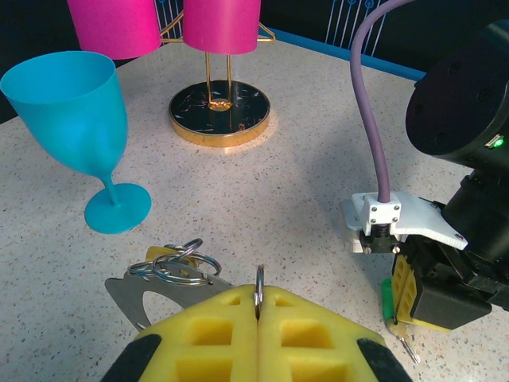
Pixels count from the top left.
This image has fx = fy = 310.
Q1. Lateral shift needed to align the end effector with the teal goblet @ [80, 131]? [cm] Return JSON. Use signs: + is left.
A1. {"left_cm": 14.1}

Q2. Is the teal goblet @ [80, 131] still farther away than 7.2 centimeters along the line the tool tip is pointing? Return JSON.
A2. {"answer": true}

